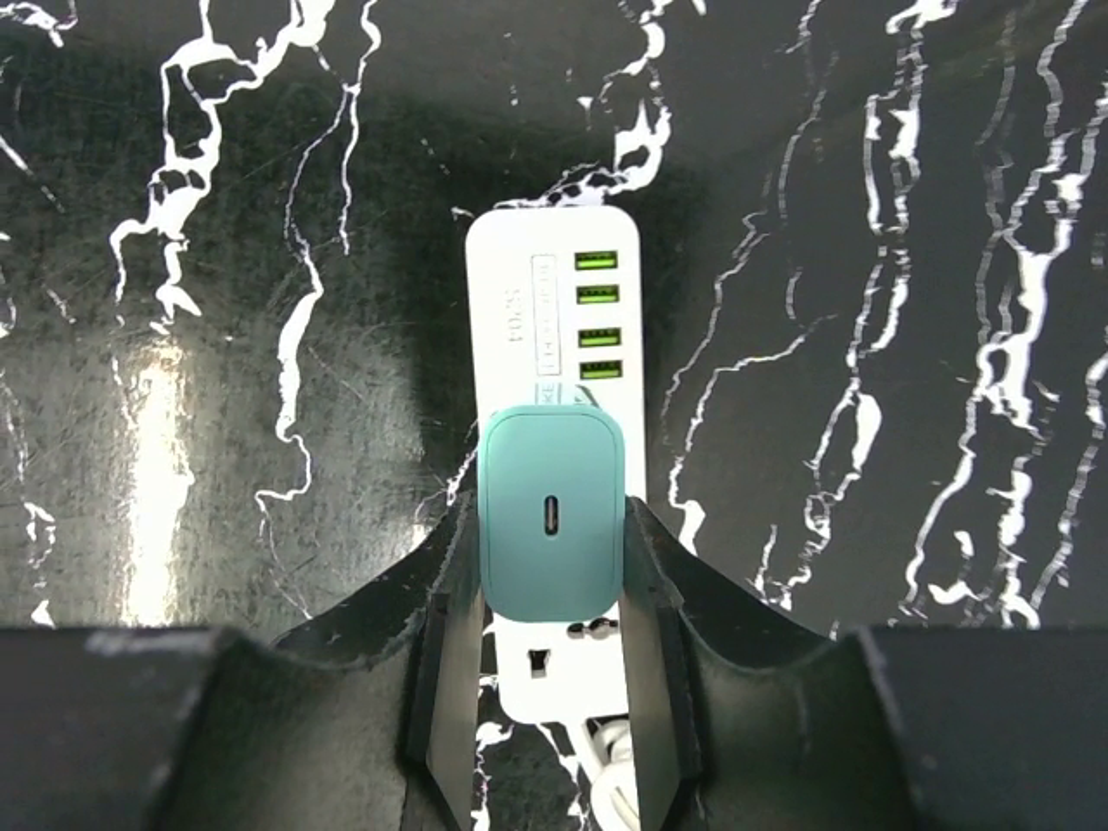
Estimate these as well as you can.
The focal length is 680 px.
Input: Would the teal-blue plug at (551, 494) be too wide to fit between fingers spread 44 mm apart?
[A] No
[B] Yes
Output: [A]
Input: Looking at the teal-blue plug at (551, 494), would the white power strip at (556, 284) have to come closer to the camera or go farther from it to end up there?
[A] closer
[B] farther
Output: [A]
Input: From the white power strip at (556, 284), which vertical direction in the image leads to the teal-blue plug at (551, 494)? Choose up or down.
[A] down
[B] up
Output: [A]
